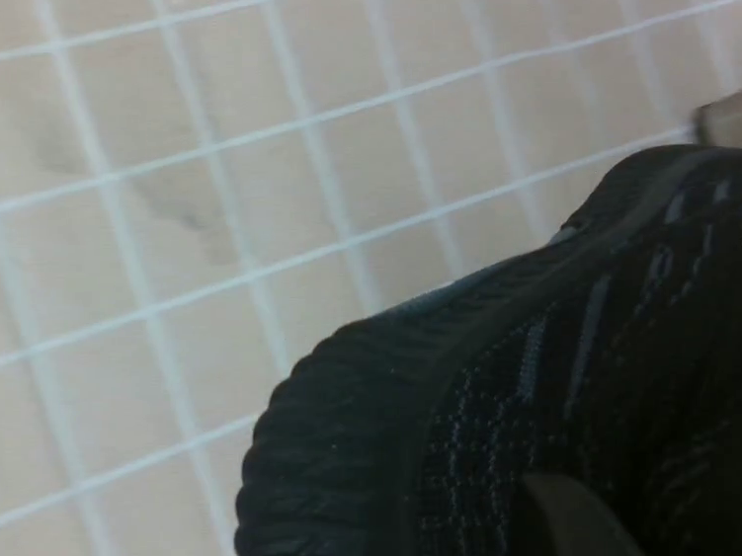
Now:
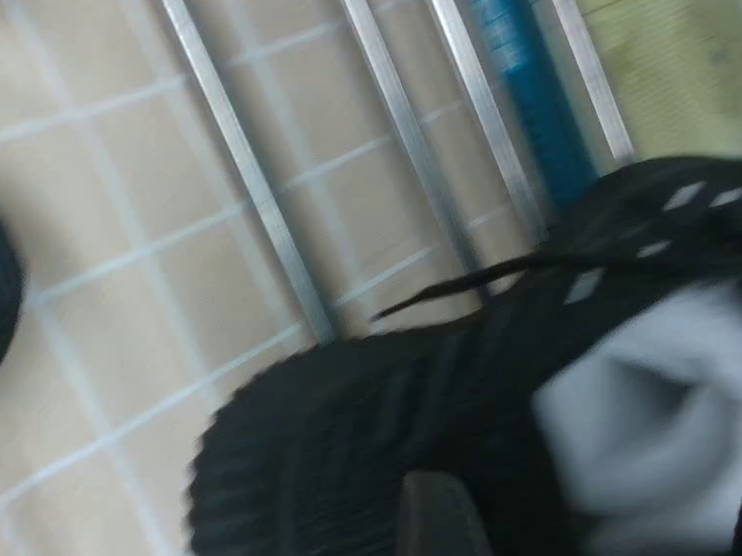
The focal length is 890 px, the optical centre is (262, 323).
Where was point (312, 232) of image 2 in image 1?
out of view
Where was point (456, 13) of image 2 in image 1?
out of view
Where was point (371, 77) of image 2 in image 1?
out of view
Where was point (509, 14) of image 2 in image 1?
out of view
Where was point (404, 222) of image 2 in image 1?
out of view
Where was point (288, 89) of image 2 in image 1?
out of view
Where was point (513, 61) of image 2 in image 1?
out of view
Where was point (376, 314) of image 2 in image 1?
out of view
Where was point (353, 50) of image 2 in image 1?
out of view
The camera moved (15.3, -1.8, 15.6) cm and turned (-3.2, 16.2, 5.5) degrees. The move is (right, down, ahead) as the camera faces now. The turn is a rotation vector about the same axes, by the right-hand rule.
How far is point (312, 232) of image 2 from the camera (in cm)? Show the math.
In image 1: out of view, so can't triangulate
Depth by eye ≈ 33.2 cm
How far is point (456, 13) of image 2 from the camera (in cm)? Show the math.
In image 1: out of view, so can't triangulate
Depth by eye ≈ 38.0 cm
